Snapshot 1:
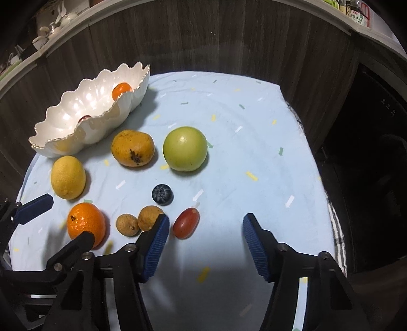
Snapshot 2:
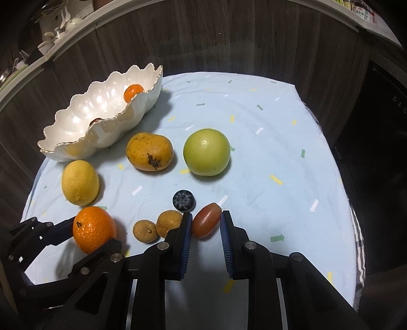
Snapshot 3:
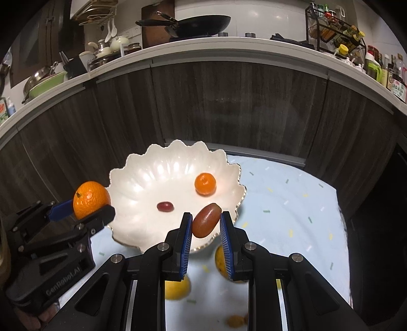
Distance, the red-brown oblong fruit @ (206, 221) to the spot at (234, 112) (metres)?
That's roughly 0.449 m.
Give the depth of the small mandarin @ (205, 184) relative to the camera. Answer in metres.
It's roughly 0.315 m from the lens.
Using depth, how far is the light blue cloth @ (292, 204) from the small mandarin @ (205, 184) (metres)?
Roughly 0.197 m in a straight line.
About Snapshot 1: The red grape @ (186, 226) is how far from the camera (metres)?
Estimated at 0.129 m.
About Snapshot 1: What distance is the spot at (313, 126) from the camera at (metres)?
The spot at (313, 126) sits about 0.569 m away.
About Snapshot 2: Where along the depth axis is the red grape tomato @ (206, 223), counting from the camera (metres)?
Roughly 0.112 m from the viewpoint.
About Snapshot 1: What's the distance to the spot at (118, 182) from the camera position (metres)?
0.169 m.
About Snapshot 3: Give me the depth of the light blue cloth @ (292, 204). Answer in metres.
The depth is 0.303 m.
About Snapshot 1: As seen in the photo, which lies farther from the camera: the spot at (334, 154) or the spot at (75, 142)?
That would be the spot at (334, 154).
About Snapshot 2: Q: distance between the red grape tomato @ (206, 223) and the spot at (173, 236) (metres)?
~0.031 m
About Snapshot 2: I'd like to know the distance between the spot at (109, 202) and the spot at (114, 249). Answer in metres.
It's about 0.073 m.
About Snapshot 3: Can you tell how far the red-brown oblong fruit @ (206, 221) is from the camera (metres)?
Around 0.111 m.
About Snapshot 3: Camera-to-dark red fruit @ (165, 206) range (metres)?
Roughly 0.295 m from the viewpoint.
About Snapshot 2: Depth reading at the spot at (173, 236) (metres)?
Maybe 0.089 m.
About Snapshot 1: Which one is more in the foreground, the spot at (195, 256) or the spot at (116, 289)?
The nearer one is the spot at (116, 289).
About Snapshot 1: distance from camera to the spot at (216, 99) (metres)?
It's about 0.260 m away.
